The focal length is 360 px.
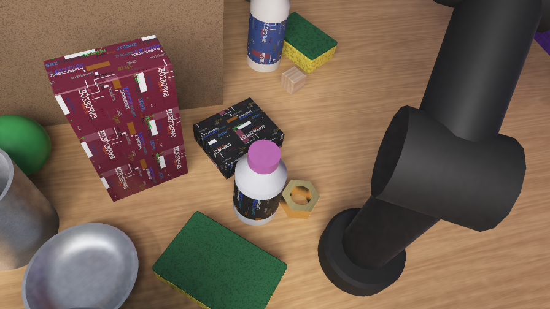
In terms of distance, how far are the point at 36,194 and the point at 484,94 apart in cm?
37.1

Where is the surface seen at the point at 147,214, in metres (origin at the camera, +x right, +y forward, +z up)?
(-0.139, 0.395, -0.066)

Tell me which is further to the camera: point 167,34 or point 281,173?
point 167,34

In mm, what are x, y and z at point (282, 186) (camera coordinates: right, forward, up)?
(7, 349, -31)

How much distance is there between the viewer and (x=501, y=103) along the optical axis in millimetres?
219

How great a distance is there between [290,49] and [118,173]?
0.311 metres

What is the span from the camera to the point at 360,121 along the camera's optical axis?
0.508 meters

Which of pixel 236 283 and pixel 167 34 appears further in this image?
pixel 167 34

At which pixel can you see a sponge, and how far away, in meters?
[307,43], 0.537 meters

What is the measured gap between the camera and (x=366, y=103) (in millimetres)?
528

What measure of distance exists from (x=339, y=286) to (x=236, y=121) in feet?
0.727

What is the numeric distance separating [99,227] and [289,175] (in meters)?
0.216

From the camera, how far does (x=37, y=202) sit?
33.3cm

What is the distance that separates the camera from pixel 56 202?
0.390m

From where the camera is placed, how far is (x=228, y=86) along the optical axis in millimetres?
514

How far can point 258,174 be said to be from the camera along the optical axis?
0.333 meters

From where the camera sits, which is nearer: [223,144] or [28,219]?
[28,219]

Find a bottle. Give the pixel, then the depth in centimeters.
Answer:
(259, 183), 33.6 centimeters

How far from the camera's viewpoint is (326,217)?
419 mm

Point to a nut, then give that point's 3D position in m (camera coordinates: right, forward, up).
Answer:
(302, 190), at (0.033, 0.423, -0.043)
